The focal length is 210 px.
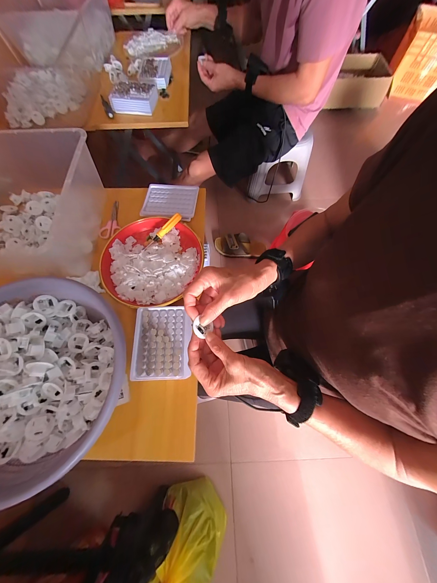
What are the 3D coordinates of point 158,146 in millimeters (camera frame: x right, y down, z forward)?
(-312, -760, 1079)

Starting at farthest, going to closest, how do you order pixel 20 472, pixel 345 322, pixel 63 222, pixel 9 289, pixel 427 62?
1. pixel 427 62
2. pixel 63 222
3. pixel 9 289
4. pixel 20 472
5. pixel 345 322

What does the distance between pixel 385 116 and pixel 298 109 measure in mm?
1520

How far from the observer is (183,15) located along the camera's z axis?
2.295ft

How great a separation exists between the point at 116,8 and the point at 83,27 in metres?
0.47

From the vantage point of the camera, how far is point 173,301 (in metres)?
0.41

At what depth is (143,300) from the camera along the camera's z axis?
0.42 metres

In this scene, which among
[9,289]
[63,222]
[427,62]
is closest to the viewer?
[9,289]

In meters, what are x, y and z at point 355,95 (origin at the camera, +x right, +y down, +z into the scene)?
(0.863, -1.234, 1.292)

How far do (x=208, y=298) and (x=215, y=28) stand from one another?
1.11 meters

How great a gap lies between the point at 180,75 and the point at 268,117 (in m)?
0.37

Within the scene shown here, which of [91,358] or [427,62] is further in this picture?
[427,62]

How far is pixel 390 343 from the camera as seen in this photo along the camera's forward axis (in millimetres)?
188

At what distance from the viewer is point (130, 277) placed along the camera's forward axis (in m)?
0.43

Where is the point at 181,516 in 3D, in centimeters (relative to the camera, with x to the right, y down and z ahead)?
(-11.2, 67.5, 61.6)

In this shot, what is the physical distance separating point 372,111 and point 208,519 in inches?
100.24

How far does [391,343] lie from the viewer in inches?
7.38

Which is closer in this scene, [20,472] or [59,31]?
[20,472]

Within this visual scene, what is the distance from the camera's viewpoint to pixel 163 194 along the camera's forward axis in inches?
20.66

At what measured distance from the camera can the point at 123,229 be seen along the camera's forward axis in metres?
0.47

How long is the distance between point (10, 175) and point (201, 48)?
892 mm

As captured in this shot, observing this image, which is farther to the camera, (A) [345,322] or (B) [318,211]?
(B) [318,211]

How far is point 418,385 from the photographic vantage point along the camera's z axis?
16.8 centimetres
